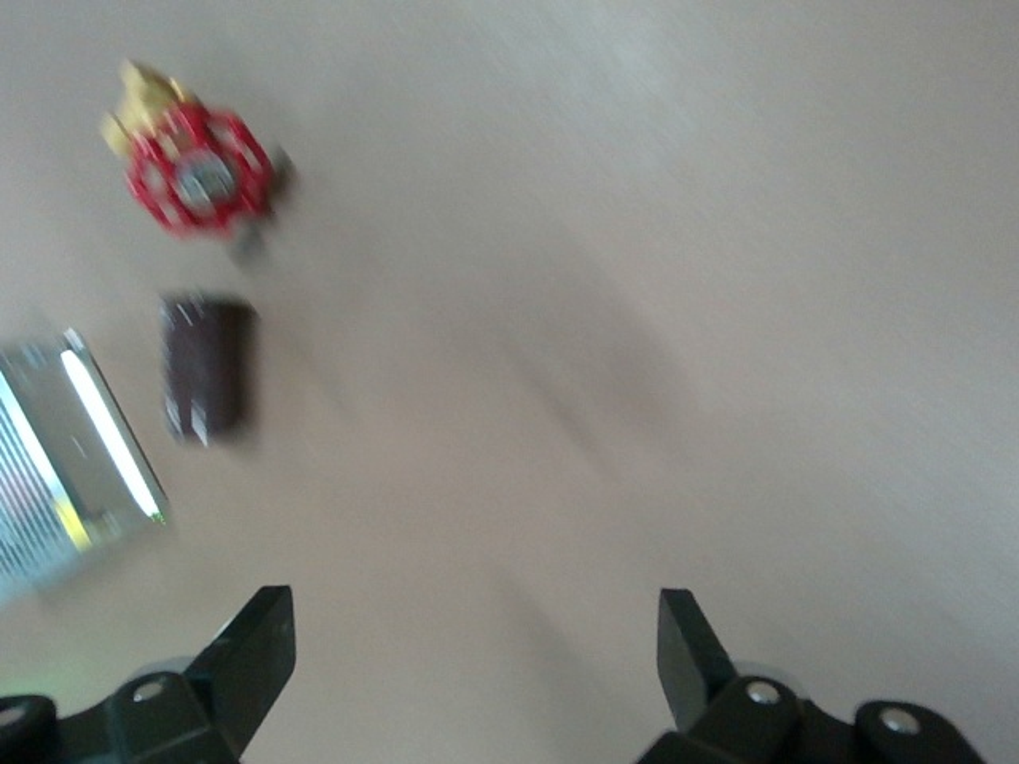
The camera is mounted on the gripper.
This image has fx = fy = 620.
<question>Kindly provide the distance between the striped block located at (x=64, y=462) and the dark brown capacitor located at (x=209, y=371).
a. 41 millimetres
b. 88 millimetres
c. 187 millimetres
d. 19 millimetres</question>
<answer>b</answer>
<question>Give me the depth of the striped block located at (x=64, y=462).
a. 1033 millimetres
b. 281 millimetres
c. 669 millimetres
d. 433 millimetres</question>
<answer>b</answer>
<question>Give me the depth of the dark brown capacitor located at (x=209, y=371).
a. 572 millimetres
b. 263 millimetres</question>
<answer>b</answer>
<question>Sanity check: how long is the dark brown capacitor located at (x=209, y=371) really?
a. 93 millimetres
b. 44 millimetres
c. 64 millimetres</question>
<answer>c</answer>
